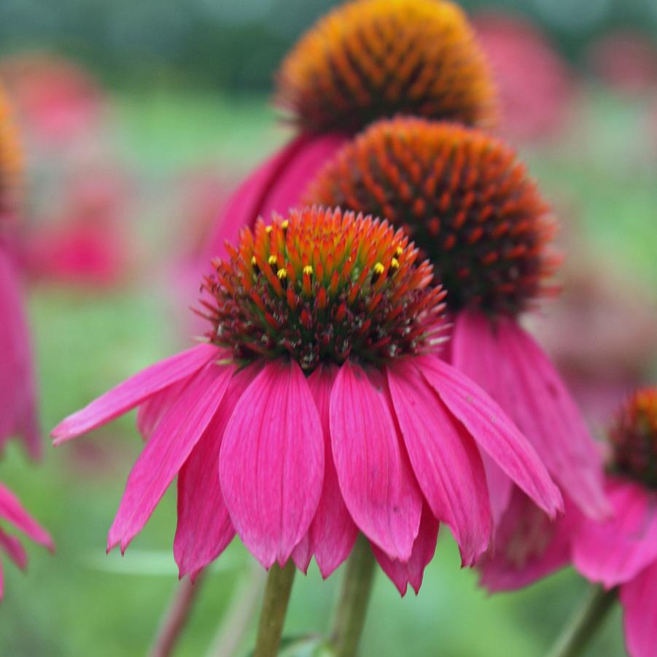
As the crow flies, the orange spiky dome seen at (450, 207) to the pink petal seen at (205, 490) is 0.078 meters.
Of the orange spiky dome seen at (450, 207) and the point at (246, 468), the lower depth value goes to the point at (246, 468).
The Euclidean distance from the point at (369, 196) to the point at (280, 493) measures 0.078 meters.
